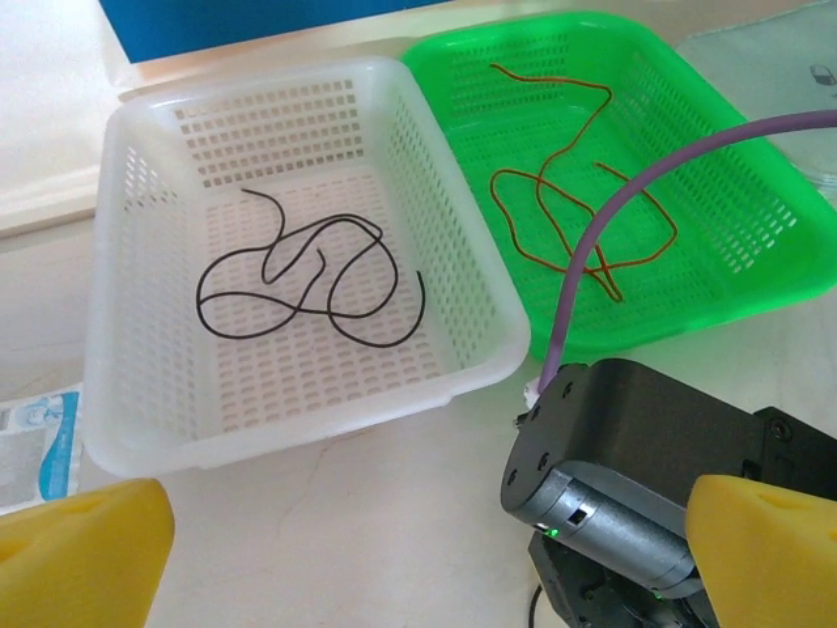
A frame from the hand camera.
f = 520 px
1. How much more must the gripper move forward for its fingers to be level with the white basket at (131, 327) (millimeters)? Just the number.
233
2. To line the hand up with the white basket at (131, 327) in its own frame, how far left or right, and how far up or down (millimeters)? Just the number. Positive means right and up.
-196, -85
